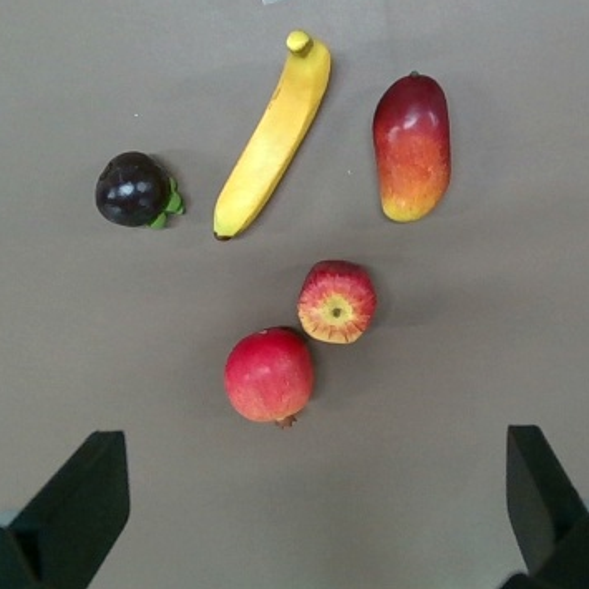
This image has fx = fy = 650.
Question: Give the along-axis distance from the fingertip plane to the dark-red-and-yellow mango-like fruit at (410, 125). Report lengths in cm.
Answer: 35.2 cm

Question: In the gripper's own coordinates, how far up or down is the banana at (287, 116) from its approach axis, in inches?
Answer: 3.8 in up

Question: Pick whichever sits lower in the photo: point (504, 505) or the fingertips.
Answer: point (504, 505)

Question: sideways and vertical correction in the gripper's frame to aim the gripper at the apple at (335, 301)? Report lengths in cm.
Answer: 1.2 cm left, 5.3 cm down

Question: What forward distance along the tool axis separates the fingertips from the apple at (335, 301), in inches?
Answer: 14.2 in

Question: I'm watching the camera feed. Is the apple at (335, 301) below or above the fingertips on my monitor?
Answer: above

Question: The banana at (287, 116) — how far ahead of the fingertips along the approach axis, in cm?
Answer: 37.5 cm

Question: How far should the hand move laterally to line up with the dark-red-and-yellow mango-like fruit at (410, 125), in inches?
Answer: 1.9 in right

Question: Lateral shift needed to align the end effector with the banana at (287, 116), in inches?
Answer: 2.0 in left

